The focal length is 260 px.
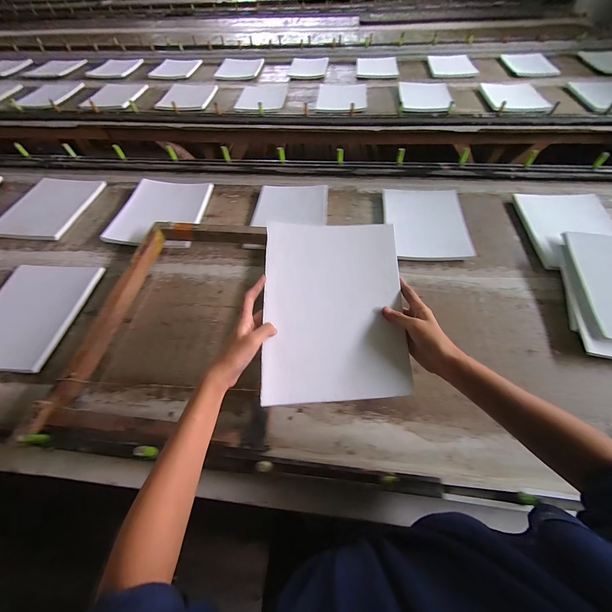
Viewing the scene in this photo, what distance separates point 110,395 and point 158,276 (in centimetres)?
29.1

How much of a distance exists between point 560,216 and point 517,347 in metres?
0.427

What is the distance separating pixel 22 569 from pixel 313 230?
1103mm

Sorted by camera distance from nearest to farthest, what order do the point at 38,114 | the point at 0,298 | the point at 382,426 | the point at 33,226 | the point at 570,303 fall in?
the point at 382,426 → the point at 570,303 → the point at 0,298 → the point at 33,226 → the point at 38,114

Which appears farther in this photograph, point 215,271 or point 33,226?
point 33,226

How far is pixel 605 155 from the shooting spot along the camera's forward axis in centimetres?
74.8

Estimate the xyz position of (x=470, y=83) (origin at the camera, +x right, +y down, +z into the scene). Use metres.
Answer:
(0.784, -1.059, 1.228)

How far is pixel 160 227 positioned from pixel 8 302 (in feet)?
1.253

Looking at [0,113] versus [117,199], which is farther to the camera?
[0,113]

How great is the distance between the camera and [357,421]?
0.464m

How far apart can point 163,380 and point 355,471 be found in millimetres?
395

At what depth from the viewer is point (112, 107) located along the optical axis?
44.20 inches

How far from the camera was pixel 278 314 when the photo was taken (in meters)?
0.374

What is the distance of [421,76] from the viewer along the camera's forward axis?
133.8 cm

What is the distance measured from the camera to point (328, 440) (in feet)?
1.483

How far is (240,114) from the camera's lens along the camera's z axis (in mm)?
1087

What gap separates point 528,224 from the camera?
68.1 centimetres

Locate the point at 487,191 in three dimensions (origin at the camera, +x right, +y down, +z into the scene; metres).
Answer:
(0.548, -0.345, 0.780)

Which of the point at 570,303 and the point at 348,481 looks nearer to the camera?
the point at 348,481

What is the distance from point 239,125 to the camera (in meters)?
1.122

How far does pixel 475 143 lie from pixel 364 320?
1139mm

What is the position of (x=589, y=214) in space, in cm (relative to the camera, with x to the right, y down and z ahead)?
(74.0, -23.9, 67.4)

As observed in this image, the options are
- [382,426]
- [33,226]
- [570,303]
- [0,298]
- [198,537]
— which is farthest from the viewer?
[198,537]
